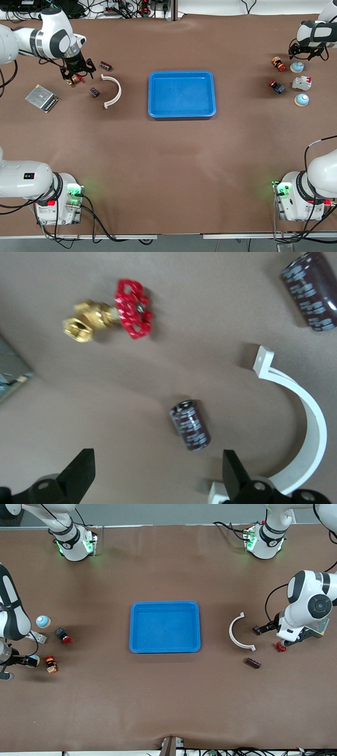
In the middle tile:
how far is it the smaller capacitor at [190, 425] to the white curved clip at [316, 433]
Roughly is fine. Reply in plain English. Close to 13 centimetres.
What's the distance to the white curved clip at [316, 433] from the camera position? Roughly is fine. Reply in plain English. It's about 21 centimetres away.
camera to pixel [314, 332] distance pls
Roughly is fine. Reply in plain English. 20 centimetres.
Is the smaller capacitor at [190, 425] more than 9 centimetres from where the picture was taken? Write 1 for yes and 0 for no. 1
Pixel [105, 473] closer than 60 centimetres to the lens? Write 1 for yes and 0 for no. 1
